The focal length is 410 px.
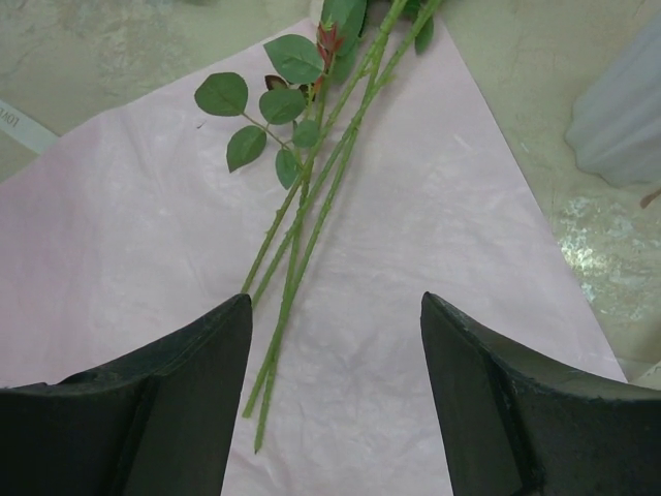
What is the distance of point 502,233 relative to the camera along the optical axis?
0.300 meters

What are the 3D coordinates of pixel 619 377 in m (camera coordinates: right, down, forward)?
(0.195, 0.086, 0.279)

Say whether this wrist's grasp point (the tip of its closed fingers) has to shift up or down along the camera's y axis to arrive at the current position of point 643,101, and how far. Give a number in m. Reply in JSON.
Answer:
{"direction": "up", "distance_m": 0.095}

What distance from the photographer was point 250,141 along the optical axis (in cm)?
31.7

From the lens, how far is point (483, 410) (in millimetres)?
85

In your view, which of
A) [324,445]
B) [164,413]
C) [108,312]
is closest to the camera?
[164,413]

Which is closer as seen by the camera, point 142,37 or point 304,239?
point 304,239

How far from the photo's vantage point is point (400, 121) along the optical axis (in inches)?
12.53

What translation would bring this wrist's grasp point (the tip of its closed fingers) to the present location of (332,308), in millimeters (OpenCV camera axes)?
(-4, 25, 172)

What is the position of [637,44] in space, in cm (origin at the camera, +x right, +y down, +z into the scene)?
(15.7, -11.0, 21.1)

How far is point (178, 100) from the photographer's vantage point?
1.158 ft

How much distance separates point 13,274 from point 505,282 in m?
0.437

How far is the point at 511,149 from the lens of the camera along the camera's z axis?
0.303m

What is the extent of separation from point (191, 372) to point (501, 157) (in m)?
0.281

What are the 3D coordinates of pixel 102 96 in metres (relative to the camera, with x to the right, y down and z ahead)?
(-0.218, -0.146, 0.372)

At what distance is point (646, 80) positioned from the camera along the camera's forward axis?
0.196 metres

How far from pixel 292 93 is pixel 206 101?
59 mm

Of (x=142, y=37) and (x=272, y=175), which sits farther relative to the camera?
(x=142, y=37)

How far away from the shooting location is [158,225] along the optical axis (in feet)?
1.151

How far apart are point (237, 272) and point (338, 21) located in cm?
20.7

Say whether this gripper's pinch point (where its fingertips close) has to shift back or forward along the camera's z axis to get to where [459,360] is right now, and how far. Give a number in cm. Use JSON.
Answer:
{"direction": "back", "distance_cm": 4.7}

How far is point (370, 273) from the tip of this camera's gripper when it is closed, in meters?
0.170

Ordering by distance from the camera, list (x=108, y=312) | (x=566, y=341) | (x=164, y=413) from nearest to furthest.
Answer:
(x=164, y=413) < (x=566, y=341) < (x=108, y=312)

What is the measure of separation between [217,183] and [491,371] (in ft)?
1.001

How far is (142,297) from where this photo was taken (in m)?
0.352

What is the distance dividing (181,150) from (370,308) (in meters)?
0.211
